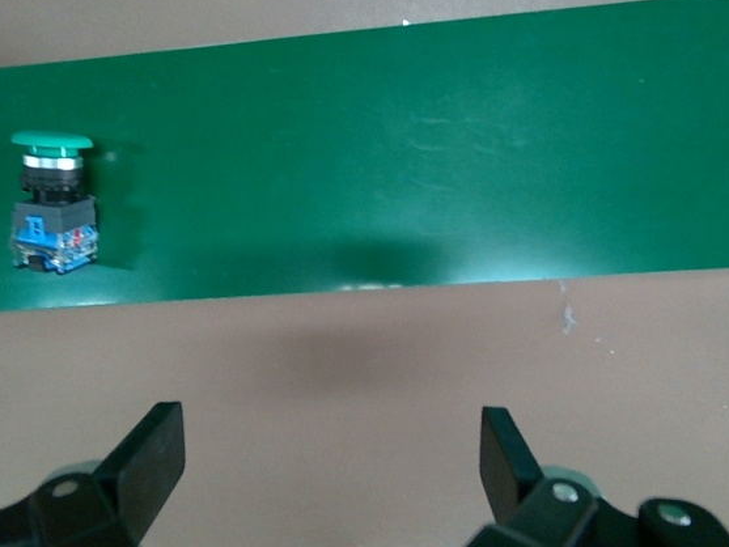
Estimate how far the belt near (445, 155) sits to the left or right of the gripper tips.
2.2 in right
How much reach is still needed along the approach axis to get level with the belt near (445, 155)?
5.2 in
